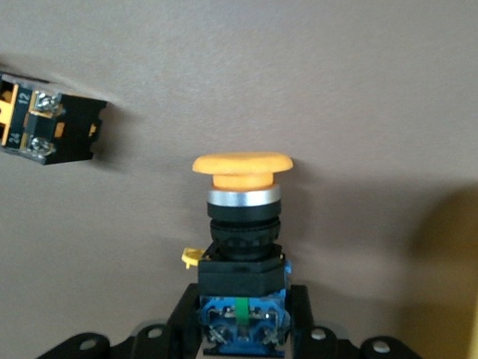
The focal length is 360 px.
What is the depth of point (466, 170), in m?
0.151
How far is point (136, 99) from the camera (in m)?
0.163
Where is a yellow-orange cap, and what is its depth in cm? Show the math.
Pixel: (240, 170)
Endpoints: (203, 173), (288, 170)
Span in pixels = √((288 - 203)² + (173 - 170)²) = 85 px
True span ≈ 3.3 cm
Distance from the camera = focal length × true span / span in pixels = 360 × 3.3 / 85 = 14.0 cm
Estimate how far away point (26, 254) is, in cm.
17.8
